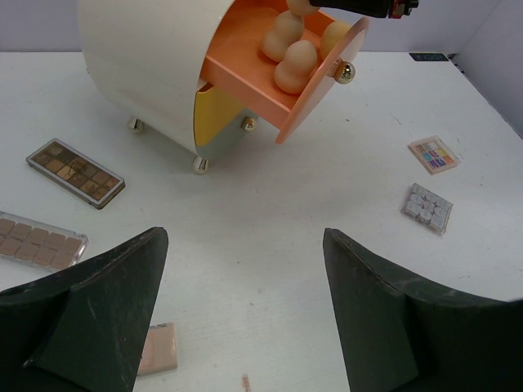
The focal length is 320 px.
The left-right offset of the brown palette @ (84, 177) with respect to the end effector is 230 mm to the left.
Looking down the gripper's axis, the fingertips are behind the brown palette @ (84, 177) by 216 mm.
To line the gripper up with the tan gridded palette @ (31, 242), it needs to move 260 mm to the left.
